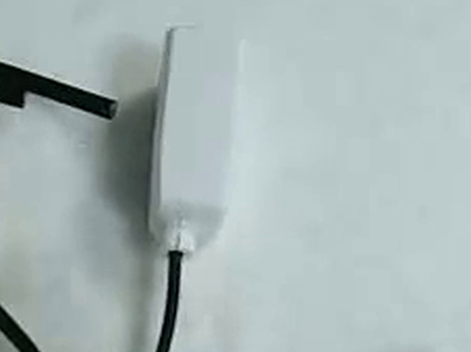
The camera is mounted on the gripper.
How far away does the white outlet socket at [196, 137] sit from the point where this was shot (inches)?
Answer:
8.8 inches.
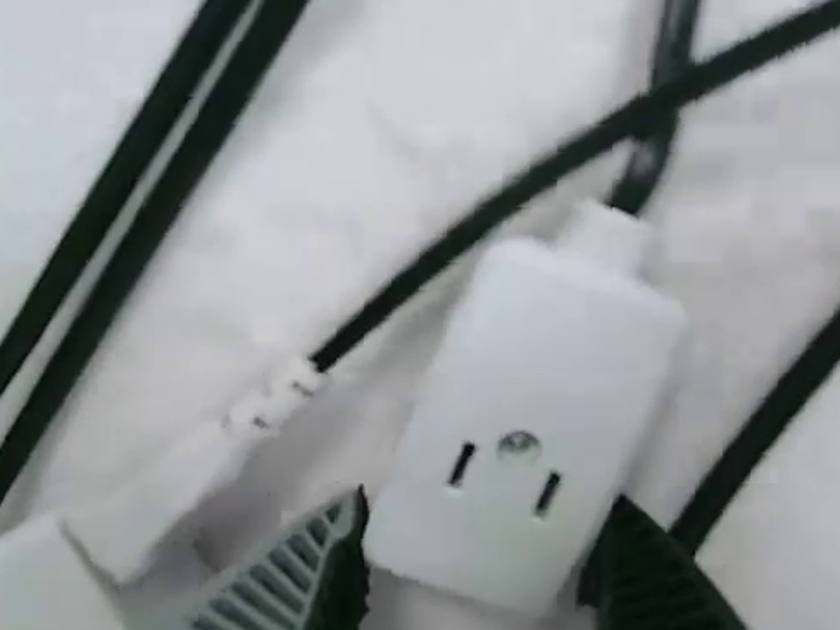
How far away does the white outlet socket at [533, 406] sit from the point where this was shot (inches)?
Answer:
3.9 inches.
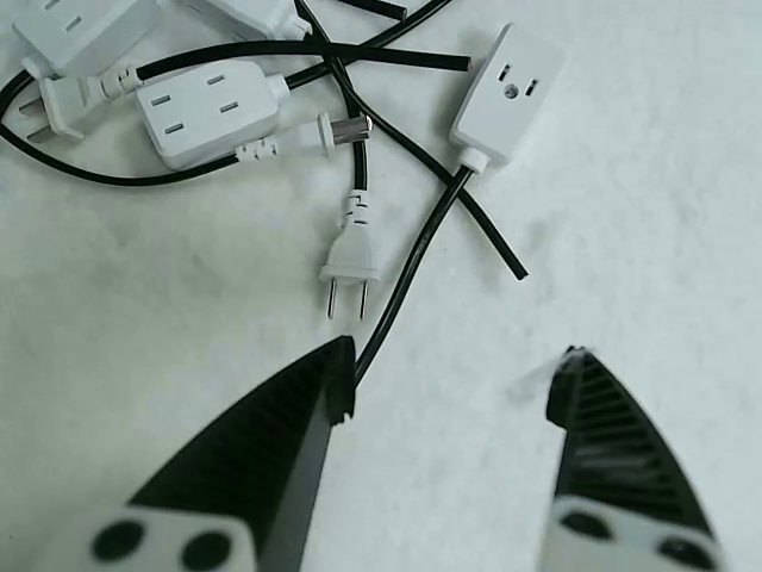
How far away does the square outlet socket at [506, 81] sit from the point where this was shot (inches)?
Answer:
8.2 inches.
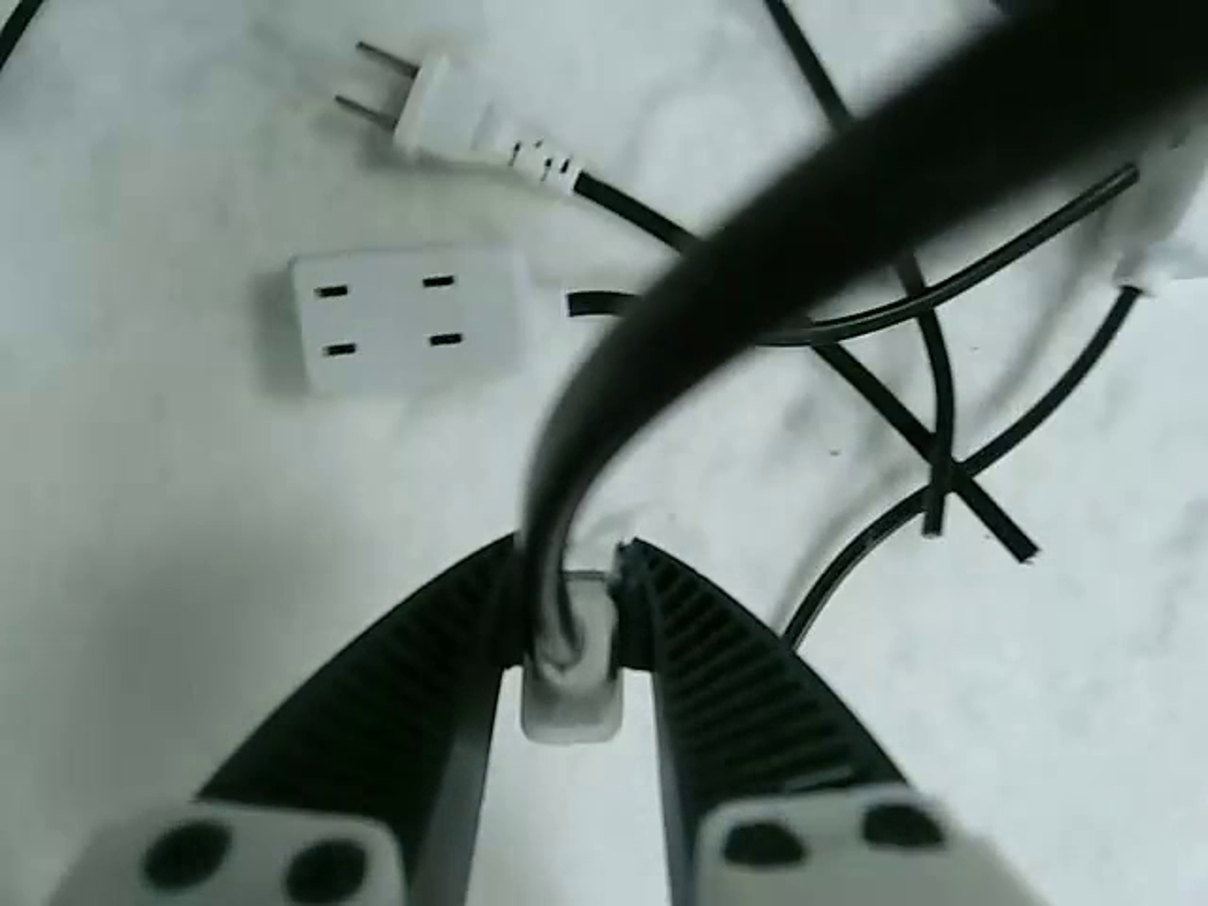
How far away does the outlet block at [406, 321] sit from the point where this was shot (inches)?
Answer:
7.5 inches.
